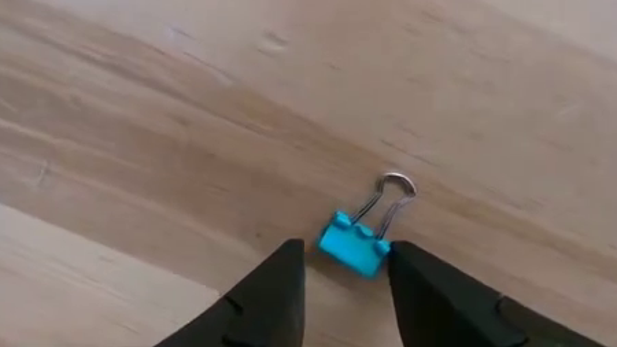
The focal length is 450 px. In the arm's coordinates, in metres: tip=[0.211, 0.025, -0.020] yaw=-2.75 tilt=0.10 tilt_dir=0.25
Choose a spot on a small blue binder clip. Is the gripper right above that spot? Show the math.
Small blue binder clip: at (354, 243)
Where the gripper would land: (355, 257)
Error right in the image ≈ 0.000 m
Error up in the image ≈ 0.007 m
Image right, in the arm's axes = (cos(yaw), sin(yaw)) = (cos(-2.75), sin(-2.75)) = (-0.924, -0.382)
Image up, in the arm's axes = (-sin(yaw), cos(yaw)) = (0.382, -0.924)
Move = error right × image right + error up × image up = 0.000 × (-0.924, -0.382) + 0.007 × (0.382, -0.924) = (0.003, -0.006) m
Goal = tip + move = (0.211, 0.025) + (0.003, -0.006) = (0.214, 0.019) m
Distance to move = √(0.003² + (-0.006)²) = 0.007 m
Lined up (within 0.02 m)? 0.007 < 0.02, so yes
